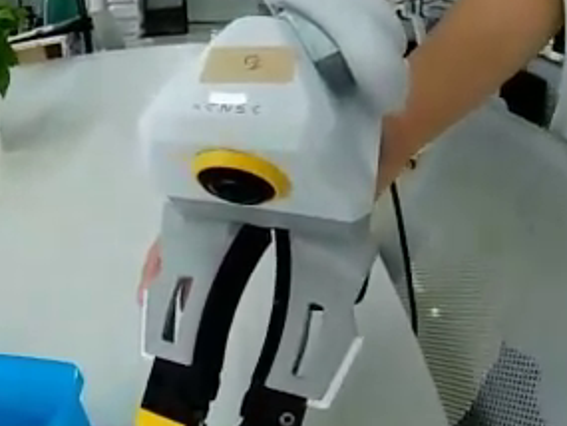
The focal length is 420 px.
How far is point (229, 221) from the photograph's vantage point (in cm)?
16.0

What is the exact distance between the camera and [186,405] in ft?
0.46

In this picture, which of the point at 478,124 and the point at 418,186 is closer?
the point at 478,124

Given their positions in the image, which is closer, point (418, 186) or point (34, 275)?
point (34, 275)

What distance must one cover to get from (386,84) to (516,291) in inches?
8.84

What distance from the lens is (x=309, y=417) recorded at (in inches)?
8.98

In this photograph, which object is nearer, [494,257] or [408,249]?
[494,257]

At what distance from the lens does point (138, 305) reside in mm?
299

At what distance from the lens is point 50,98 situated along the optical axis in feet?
2.84

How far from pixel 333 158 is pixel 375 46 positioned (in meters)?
0.03

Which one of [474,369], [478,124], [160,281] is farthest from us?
[478,124]

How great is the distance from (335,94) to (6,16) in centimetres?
60.8

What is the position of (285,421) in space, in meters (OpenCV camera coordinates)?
(0.003, 0.072, 0.134)

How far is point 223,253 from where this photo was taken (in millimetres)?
157

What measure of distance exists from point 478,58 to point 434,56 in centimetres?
2.5

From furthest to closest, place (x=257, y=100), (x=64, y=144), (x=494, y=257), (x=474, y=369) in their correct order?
(x=64, y=144) > (x=494, y=257) > (x=474, y=369) > (x=257, y=100)

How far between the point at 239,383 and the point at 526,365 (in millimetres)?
193

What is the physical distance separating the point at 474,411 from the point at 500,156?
190 mm

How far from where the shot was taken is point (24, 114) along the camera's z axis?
0.76 meters

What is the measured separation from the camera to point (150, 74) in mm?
1059

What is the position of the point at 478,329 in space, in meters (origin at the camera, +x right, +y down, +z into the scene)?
(0.147, 0.079, 0.278)

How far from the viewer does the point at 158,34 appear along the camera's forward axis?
18.511 feet

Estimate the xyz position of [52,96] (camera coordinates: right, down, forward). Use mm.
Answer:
(-546, -302, 892)
